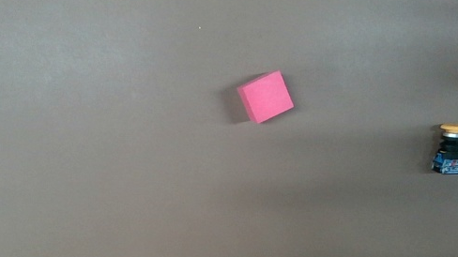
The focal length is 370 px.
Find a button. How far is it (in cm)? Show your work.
Position in the image: (450, 149)
Edge pixels: (447, 173), (454, 125)
Size in the image = sqrt((454 - 447)^2 + (173 - 125)^2) = 49 px
Actual size: about 7.9 cm
Distance from the camera = focal length * actual size / size in the image = 370 * 7.9 / 49 = 59.7 cm
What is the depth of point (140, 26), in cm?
57.6
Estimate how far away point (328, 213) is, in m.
0.639
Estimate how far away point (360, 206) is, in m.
0.635
